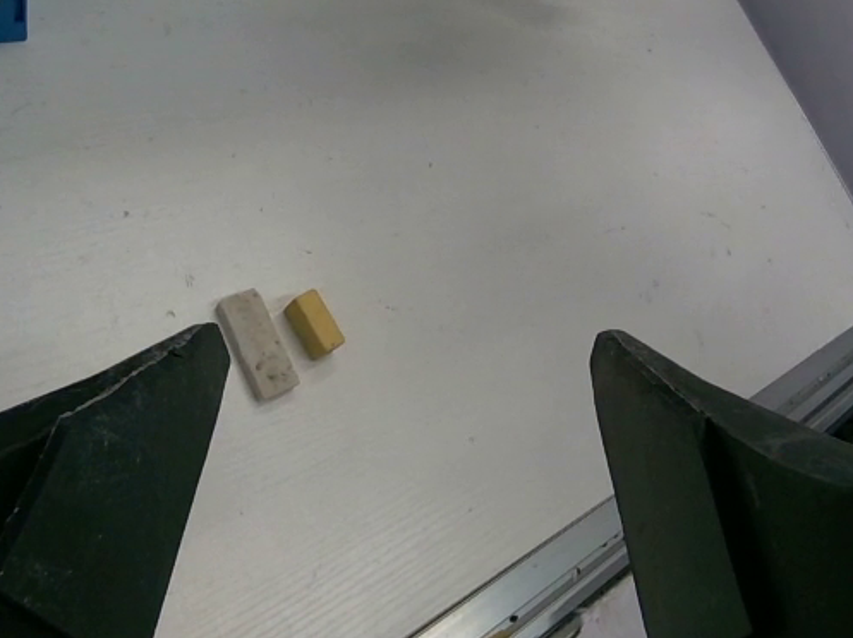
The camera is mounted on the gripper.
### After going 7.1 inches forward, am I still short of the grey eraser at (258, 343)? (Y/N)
N.

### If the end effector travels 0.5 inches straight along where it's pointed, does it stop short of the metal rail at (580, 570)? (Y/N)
Y.

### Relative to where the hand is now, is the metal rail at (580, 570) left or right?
Right.

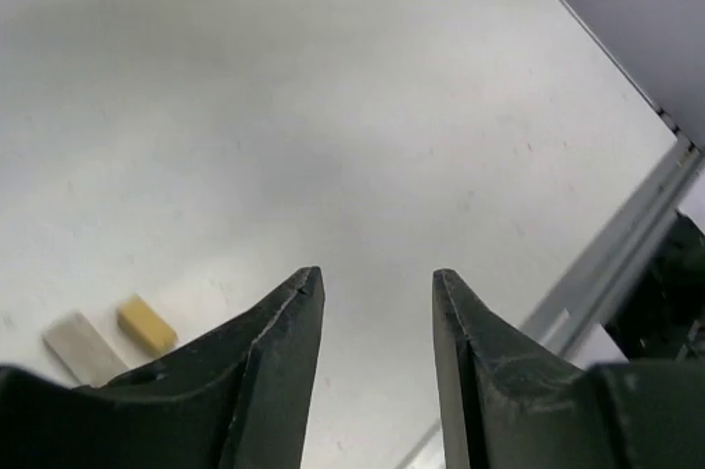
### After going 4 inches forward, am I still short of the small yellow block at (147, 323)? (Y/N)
N.

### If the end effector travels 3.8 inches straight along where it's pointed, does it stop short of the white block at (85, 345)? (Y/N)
N.

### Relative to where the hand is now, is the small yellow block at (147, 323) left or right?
Left.

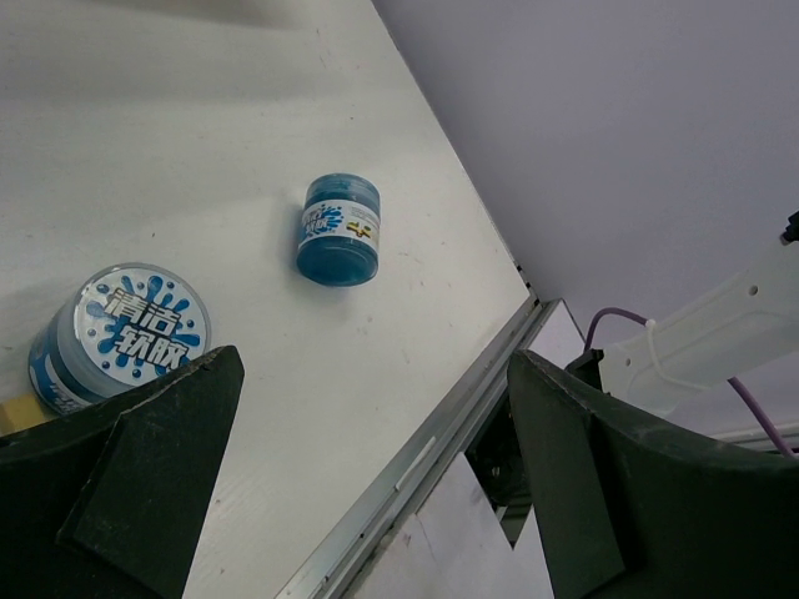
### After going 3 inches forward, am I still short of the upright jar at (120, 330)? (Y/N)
N.

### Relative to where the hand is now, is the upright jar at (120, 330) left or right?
Left.

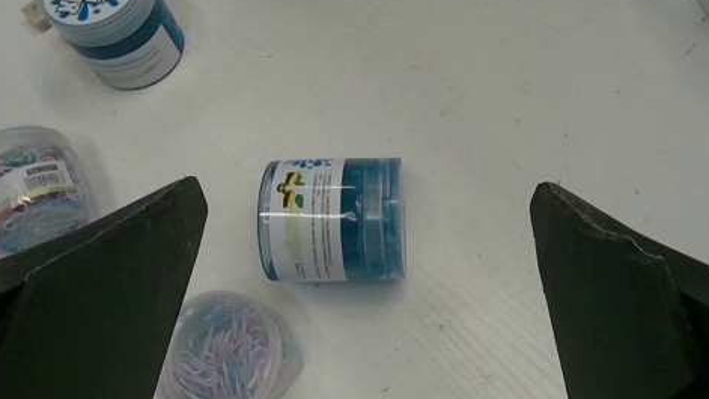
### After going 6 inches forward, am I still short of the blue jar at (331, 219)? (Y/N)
N.

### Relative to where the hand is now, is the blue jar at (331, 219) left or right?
Left.

